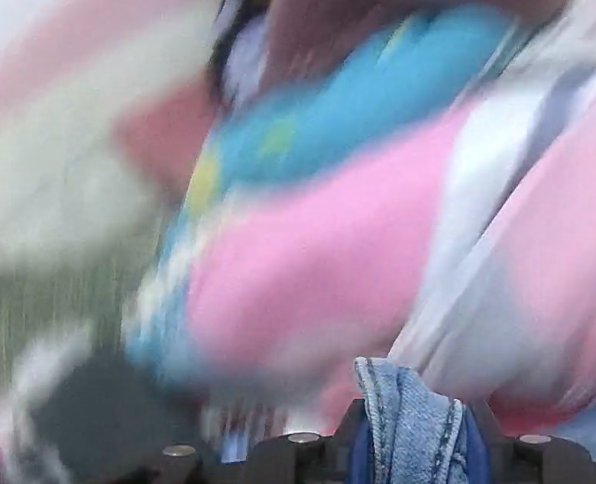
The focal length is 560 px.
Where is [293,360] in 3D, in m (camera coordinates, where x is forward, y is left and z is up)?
(0.485, 0.005, -0.101)

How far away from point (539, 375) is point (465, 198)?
16.6 cm

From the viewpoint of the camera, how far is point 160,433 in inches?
26.00

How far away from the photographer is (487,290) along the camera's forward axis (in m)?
0.442

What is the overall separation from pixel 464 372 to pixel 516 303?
0.071 meters

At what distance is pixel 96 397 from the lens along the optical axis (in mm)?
708

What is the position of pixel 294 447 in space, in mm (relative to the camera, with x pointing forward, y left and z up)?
(92, 1, -34)

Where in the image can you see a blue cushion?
[374,104]

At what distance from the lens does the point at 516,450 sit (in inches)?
3.55

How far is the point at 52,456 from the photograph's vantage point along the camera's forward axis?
2.136ft

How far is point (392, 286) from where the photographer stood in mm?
468

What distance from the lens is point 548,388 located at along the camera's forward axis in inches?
17.84

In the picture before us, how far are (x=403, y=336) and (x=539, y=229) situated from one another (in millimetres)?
144

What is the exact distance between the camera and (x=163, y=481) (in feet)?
0.271
